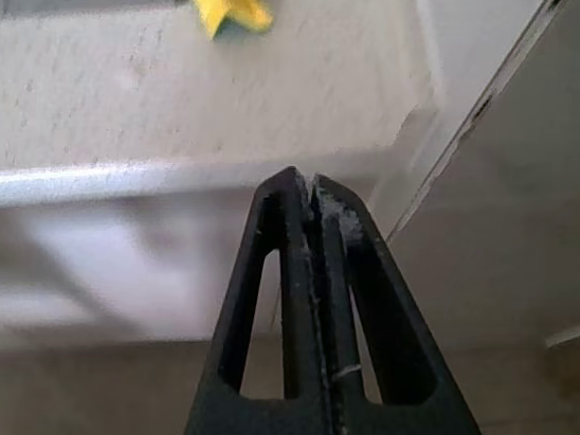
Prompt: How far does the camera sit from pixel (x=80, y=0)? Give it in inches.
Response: 25.4in

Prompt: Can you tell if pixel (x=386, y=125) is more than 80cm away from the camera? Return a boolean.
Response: false

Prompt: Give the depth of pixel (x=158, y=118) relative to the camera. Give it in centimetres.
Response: 37.4cm

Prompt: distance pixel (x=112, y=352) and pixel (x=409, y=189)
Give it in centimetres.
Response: 103.6cm

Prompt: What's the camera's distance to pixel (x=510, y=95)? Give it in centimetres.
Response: 30.4cm

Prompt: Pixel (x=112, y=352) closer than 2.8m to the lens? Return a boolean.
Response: true

